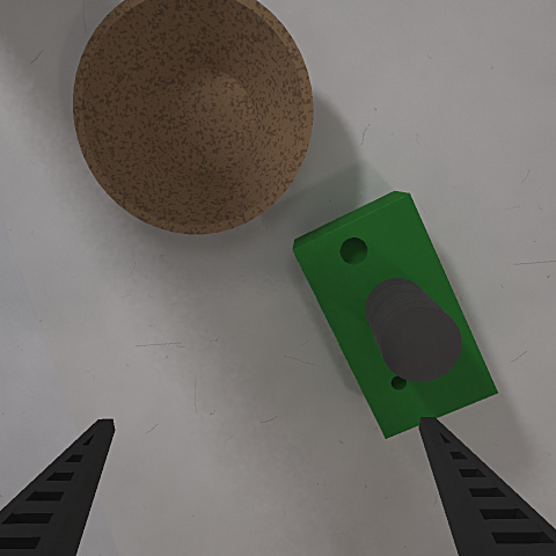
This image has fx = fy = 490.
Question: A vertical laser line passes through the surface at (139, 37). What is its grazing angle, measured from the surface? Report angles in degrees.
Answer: 38°

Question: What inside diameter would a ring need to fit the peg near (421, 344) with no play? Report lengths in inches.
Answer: 1 in

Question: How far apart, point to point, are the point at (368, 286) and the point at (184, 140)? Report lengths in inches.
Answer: 5 in

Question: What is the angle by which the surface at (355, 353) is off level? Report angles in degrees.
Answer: 0°

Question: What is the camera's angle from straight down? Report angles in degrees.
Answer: 12°

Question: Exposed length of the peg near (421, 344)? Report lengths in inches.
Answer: 2 in

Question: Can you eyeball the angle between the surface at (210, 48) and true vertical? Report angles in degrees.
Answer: 40°

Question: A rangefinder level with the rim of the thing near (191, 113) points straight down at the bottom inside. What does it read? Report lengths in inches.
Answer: 1 in

